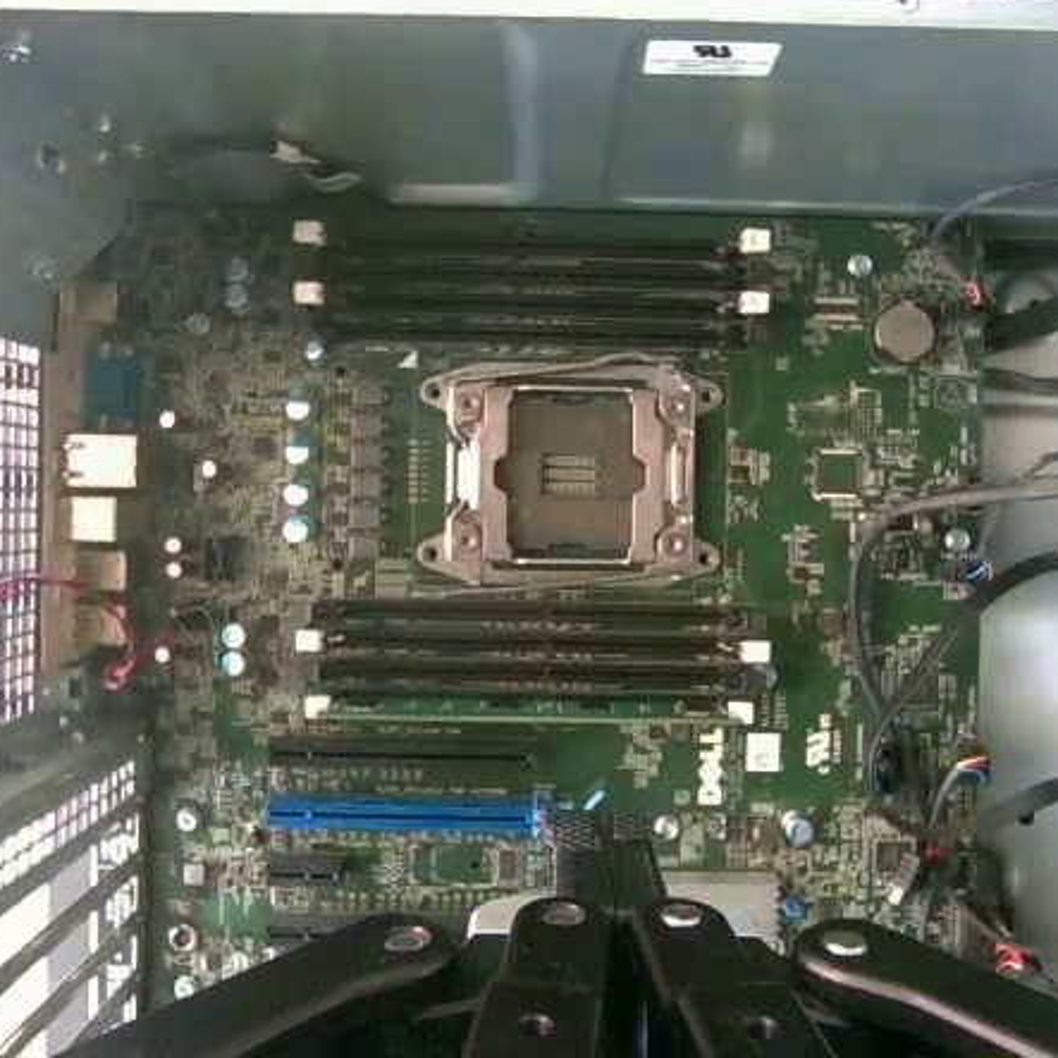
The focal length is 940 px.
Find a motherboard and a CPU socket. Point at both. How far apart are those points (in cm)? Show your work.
Motherboard: pixel (512, 490), depth ≈ 32.2 cm
CPU socket: pixel (569, 462), depth ≈ 32.3 cm
Offset across the image ≈ 2.2 cm
Depth offset = 32.3 - 32.2 = 0.1 cm
Straight-line distance = sqrt(offset across the image^2 + depth offset^2) = sqrt(2.2^2 + 0.1^2) = 2.2 cm
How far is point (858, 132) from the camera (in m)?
0.258
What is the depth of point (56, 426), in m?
0.295
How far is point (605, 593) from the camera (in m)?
0.325
